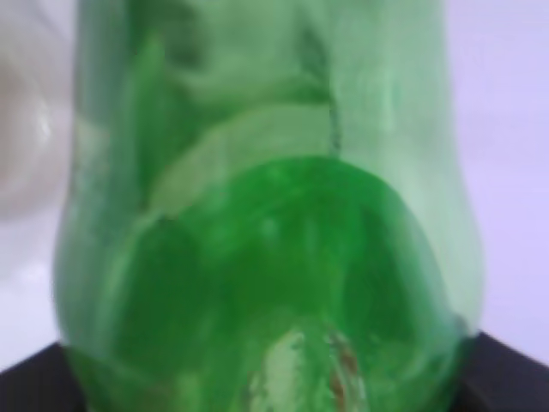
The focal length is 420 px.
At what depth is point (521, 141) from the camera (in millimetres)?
267

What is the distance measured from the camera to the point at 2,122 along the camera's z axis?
21.9cm

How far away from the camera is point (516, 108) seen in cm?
26.7

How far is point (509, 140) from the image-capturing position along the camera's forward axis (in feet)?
0.89

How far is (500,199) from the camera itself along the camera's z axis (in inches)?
10.72

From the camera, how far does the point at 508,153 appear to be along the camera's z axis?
0.888 ft

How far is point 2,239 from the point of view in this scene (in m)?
0.21

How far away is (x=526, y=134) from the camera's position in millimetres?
266
